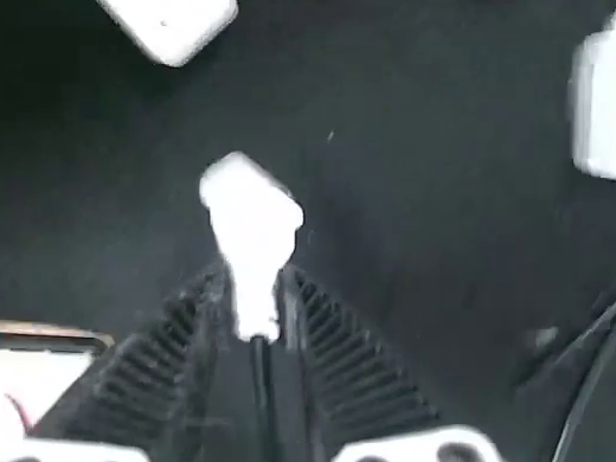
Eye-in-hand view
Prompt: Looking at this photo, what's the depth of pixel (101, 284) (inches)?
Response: Around 7.9 inches.

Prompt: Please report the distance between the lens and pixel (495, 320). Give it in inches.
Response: Around 9.3 inches.

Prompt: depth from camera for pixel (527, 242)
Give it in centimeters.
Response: Around 22.7 centimeters.

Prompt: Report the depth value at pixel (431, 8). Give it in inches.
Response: Around 7.5 inches.

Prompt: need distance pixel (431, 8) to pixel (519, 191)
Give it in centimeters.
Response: Around 8.0 centimeters.

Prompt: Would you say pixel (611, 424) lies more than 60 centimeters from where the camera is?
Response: No.

